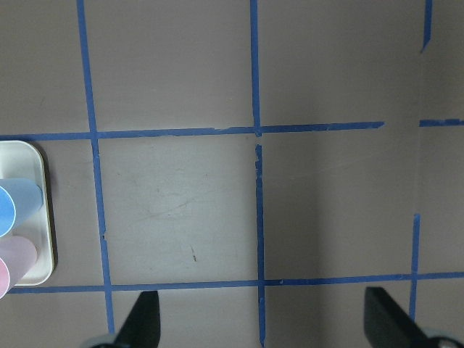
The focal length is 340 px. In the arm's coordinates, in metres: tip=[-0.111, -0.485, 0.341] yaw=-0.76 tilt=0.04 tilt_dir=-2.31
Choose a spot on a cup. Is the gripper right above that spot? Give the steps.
Cup: pixel (22, 199)
Going straight down, the gripper lands at: (242, 179)
Error right in the picture ≈ -0.304 m
Error up in the picture ≈ -0.017 m
Picture right, in the arm's axes = (cos(yaw), sin(yaw)) = (cos(-0.76), sin(-0.76)) = (0.725, -0.689)
Picture up, in the arm's axes = (-sin(yaw), cos(yaw)) = (0.689, 0.725)
Move = error right × picture right + error up × picture up = -0.304 × (0.725, -0.689) + (-0.017) × (0.689, 0.725) = (-0.232, 0.197) m
New position = tip + move = (-0.111, -0.485) + (-0.232, 0.197) = (-0.343, -0.288) m
Length of the move = √((-0.232)² + 0.197²) = 0.304 m
Lined up (within 0.02 m)? 0.304 ≥ 0.02, so no
